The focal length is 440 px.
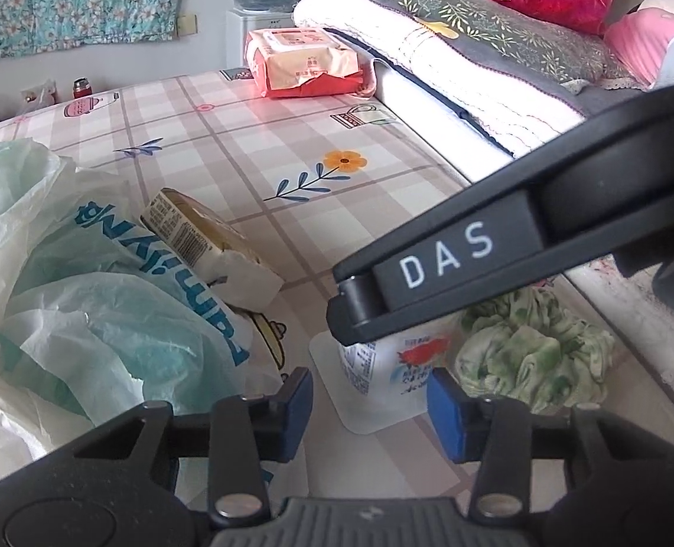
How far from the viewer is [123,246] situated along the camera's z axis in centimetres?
16.4

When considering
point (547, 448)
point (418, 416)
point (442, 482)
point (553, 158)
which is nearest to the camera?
point (553, 158)

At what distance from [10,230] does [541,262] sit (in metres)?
0.16

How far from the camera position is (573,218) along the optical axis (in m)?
0.06

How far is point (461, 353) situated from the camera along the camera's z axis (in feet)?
0.66

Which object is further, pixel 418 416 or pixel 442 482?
pixel 418 416

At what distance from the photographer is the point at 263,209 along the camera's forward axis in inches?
12.24

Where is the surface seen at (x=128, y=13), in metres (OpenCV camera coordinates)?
(-0.851, -1.025, 1.394)

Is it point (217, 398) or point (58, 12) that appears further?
point (58, 12)

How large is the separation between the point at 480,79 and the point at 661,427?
0.34 m

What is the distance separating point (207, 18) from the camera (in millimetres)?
1572

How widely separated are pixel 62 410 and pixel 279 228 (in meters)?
0.20

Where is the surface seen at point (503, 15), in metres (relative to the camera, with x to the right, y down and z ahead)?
(0.232, -0.373, 0.523)

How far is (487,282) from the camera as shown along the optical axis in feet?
0.24

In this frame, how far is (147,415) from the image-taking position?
88mm

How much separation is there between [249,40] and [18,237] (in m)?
0.49

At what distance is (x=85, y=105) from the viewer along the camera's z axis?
1.544 ft

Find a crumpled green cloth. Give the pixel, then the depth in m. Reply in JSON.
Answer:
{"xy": [534, 350], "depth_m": 0.181}
